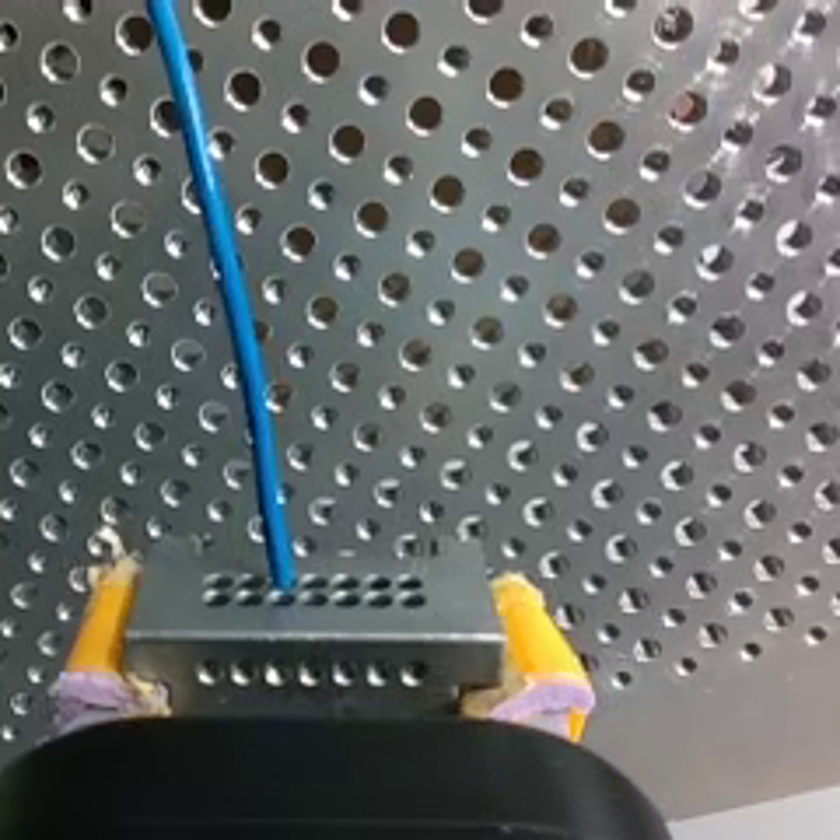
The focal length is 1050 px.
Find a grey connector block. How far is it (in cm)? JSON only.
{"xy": [309, 607], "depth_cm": 12.3}
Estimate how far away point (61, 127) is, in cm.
26.4
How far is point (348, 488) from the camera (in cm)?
31.0
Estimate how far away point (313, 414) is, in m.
0.299
